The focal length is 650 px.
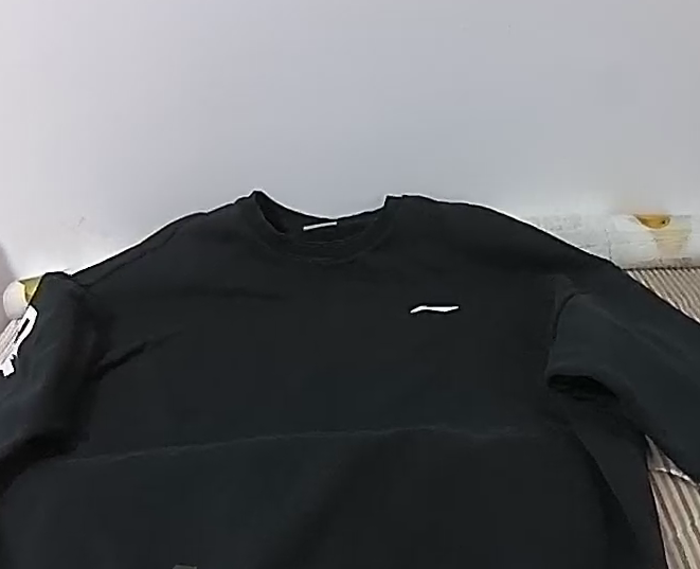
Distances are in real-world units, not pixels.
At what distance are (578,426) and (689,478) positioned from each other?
0.09m

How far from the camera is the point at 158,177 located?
727mm

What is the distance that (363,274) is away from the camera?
2.177ft

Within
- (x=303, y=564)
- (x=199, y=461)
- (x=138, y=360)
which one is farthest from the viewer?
(x=138, y=360)

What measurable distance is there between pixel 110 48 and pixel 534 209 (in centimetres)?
51.3

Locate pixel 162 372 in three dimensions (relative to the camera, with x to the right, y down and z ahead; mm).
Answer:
(-173, 74, 580)

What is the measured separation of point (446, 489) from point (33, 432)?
1.089 feet

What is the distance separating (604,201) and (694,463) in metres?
0.40

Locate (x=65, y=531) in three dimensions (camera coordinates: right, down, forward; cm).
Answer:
(-21.0, 16.2, 41.1)

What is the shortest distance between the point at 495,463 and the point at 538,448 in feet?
0.10

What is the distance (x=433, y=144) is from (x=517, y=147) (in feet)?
0.30

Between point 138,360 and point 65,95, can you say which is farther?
point 65,95

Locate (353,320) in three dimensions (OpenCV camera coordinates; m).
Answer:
(0.003, 0.033, 0.611)

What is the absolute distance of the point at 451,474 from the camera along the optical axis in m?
0.40

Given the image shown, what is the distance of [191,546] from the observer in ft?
1.26

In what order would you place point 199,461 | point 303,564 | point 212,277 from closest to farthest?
1. point 303,564
2. point 199,461
3. point 212,277

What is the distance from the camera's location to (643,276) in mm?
656

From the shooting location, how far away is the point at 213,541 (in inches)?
15.16

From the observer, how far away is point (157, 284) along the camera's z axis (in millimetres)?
689

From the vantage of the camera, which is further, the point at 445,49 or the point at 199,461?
the point at 445,49

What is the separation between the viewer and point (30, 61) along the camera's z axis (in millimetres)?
670

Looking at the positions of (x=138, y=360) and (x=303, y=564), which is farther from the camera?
(x=138, y=360)

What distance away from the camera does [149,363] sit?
1.949ft
